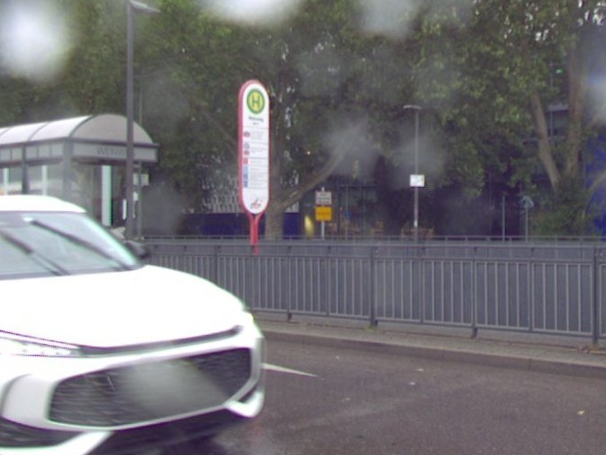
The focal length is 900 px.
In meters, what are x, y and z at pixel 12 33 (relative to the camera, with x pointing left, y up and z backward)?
(14.63, 9.57, -46.98)

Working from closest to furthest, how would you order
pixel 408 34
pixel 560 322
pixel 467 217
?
pixel 560 322 → pixel 408 34 → pixel 467 217

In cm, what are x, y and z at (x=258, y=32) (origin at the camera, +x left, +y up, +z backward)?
(202, 889, -4226)

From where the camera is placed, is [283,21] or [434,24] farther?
[283,21]

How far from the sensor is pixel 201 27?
125 feet

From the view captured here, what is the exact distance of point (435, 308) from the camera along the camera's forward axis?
9.67 m

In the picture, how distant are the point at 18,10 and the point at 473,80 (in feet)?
88.0

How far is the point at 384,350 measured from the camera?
9414mm

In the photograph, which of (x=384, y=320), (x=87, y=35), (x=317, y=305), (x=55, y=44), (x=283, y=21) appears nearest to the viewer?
(x=384, y=320)

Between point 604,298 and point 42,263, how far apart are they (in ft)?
16.5

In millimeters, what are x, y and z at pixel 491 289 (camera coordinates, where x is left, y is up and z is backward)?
(-1979, -623, -9260)

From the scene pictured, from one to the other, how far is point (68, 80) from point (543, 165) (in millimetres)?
22725

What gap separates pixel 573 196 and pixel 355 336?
88.4 feet

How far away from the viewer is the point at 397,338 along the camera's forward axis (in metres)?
9.71

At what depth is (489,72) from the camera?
3697 cm

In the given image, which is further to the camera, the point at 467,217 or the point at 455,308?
the point at 467,217

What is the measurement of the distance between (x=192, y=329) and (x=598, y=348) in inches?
166

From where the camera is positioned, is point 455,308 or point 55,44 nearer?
point 455,308

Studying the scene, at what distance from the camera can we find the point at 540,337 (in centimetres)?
902

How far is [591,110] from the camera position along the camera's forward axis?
38.7 m

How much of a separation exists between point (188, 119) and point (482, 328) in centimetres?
4525

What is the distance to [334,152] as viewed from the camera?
5202 cm

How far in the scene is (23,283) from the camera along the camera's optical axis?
5.75m
